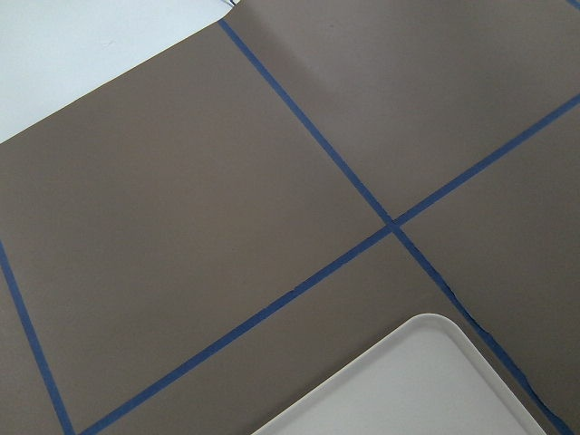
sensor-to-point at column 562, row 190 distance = 0.47 m
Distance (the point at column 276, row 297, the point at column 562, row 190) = 0.34 m
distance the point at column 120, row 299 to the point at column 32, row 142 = 0.27 m
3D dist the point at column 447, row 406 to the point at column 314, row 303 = 0.16 m
